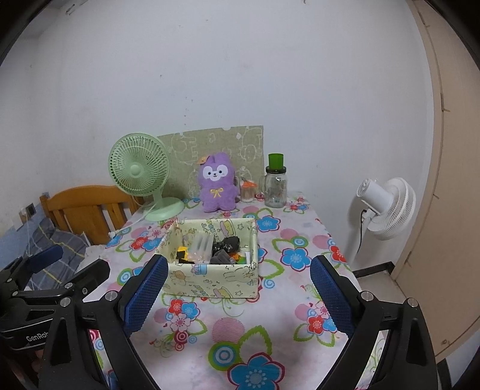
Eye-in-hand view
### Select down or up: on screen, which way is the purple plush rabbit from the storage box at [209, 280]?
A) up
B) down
A)

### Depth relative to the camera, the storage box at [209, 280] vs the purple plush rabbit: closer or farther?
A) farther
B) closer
B)

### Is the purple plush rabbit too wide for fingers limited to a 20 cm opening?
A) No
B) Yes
A)

